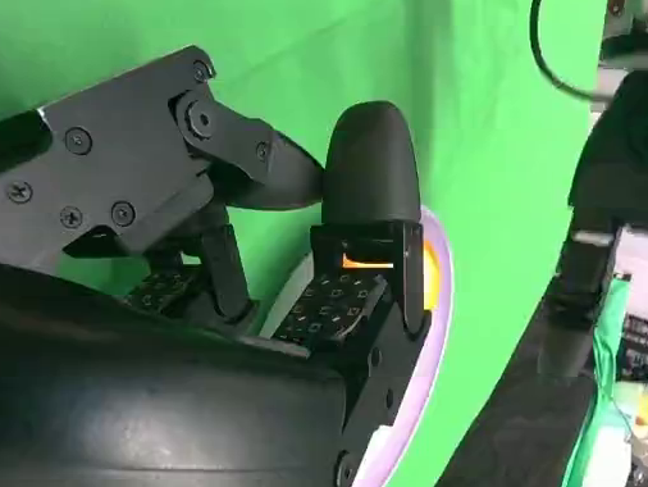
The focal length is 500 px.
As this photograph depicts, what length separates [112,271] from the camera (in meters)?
0.165

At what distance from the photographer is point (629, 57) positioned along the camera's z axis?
0.678 ft

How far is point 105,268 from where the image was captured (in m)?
0.162

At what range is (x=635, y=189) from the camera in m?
0.213

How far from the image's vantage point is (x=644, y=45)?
20.3 centimetres

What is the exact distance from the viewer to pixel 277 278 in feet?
0.743

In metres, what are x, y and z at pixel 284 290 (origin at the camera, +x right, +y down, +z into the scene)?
(-0.017, 0.021, 0.224)

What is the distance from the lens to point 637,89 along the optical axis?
214 millimetres

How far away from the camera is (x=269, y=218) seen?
0.215 meters

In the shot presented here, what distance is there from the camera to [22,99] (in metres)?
0.136
